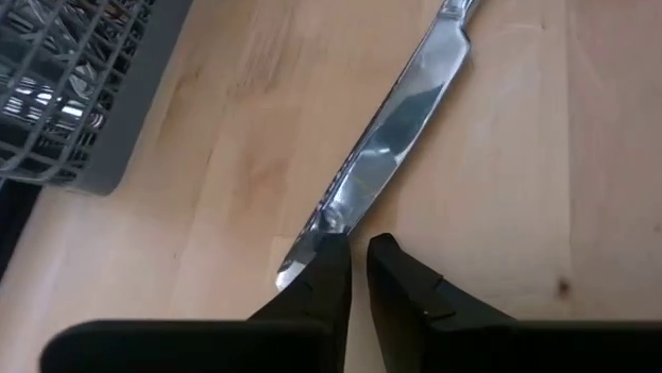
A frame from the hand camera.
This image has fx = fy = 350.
Q1. Find out if point (543, 195) is farther than 0.2 metres from the camera
Return a boolean.
A1. False

Q2. Tell me how far it is between point (514, 187) and point (3, 248). [m]
A2. Roughly 0.267 metres in a straight line.

Q3. Point (311, 326) and point (488, 123): which of them is farther from the lens?
A3. The more distant is point (488, 123).

Q4. Estimate how far from the lens point (81, 243) is. [m]
A4. Somewhere near 0.170 metres.

